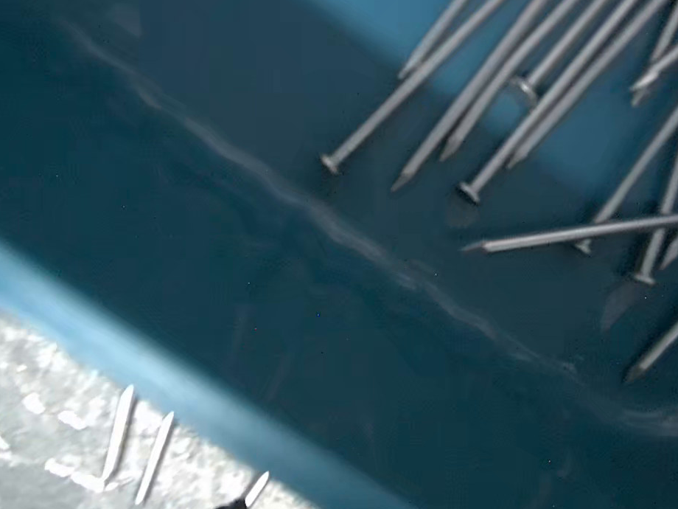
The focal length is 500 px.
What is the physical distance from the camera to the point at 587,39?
0.104 m

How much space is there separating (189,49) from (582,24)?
0.273ft

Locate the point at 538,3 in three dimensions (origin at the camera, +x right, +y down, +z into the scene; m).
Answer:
(0.042, -0.050, 0.103)

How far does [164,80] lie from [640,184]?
10.4cm

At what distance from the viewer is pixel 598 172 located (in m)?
0.108

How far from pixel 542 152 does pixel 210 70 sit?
0.240 ft

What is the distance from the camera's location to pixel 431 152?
10.7 centimetres

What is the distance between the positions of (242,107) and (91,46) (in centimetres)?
3.1

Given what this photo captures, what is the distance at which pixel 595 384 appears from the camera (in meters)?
0.114

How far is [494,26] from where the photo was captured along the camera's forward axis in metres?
0.104

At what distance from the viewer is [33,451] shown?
121 millimetres

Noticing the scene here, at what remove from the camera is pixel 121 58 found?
100 mm

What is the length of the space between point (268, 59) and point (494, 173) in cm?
5.4

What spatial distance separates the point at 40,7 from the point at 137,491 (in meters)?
0.103

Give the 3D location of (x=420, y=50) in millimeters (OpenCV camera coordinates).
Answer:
(17, -41, 104)

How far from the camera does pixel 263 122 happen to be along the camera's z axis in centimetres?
10.5

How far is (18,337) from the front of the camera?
117 millimetres

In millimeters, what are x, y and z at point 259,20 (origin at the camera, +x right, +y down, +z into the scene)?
(-17, -46, 103)
